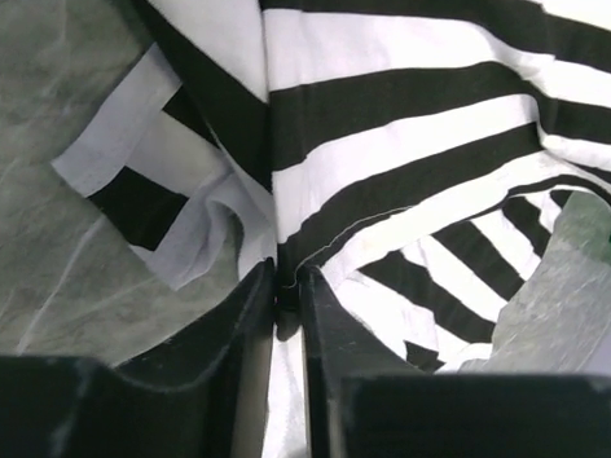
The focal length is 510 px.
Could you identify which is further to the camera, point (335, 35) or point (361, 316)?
point (361, 316)

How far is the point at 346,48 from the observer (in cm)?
16.1

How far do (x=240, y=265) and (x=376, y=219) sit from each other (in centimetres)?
5.6

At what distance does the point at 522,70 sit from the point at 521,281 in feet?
0.56

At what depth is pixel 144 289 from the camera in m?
0.17

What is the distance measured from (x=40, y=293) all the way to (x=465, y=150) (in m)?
0.18

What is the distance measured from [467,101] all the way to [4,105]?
0.576 feet

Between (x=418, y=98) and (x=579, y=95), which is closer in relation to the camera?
(x=418, y=98)

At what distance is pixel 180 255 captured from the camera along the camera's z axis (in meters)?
0.17

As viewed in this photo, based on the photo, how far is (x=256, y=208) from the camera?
0.17 meters

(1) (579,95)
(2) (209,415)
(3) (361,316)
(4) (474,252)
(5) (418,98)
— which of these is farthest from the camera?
(4) (474,252)

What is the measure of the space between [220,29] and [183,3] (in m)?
0.01

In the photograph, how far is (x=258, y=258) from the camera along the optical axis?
18.8 centimetres

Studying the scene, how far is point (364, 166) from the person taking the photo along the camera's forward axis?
0.602 feet

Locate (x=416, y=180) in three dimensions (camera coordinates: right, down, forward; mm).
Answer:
(46, -20, 212)

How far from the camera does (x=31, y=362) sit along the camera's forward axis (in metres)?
0.03

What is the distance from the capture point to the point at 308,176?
0.517 feet

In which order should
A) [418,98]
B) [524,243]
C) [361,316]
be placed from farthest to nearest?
1. [524,243]
2. [361,316]
3. [418,98]

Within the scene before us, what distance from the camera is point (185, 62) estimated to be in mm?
128

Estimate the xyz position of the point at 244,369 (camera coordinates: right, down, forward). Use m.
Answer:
(-0.011, 0.026, 0.093)

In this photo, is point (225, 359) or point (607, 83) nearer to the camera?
point (225, 359)

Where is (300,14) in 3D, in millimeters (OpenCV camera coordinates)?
(-1, -61, 142)

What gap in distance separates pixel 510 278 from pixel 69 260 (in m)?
0.28
